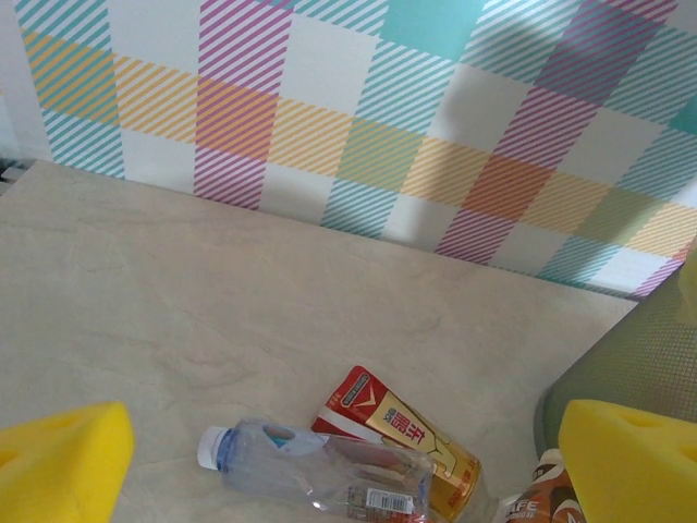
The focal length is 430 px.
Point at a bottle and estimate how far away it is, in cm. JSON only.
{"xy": [338, 474], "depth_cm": 31.0}
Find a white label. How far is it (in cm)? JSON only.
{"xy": [393, 501], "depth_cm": 28.8}
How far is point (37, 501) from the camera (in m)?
0.07
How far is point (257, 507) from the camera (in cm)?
34.5
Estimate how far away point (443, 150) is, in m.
0.52
